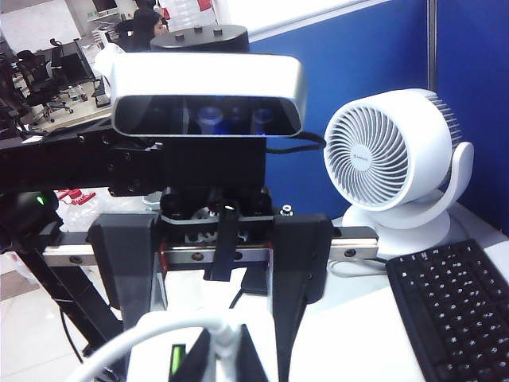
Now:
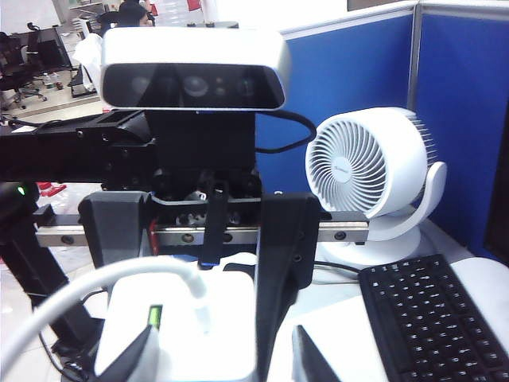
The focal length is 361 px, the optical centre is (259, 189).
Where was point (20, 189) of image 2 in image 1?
[39, 199]
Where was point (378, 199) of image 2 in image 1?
[401, 186]
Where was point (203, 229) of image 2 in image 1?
moved
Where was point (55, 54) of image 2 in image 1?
[78, 67]
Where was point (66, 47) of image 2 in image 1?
[88, 59]
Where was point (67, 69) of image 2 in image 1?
[90, 81]
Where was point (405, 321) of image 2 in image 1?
[437, 311]
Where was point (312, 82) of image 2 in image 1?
[325, 70]
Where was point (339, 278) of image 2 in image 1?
[366, 270]
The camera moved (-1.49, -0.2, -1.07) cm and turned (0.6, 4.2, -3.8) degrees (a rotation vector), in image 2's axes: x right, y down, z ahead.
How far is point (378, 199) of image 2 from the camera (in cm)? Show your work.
Same point in image 1: (401, 186)
Lens distortion: small
Corrected for the turn = (401, 186) rotated by (-0.6, -4.2, 3.8) degrees = (371, 198)
Shift in x = 371 − 378 = -7 px, too small to triangulate
Depth by eye ≈ 59.9 cm
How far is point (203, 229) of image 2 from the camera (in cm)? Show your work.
Same point in image 1: it moved, so can't triangulate
Depth by eye ≈ 18.5 cm
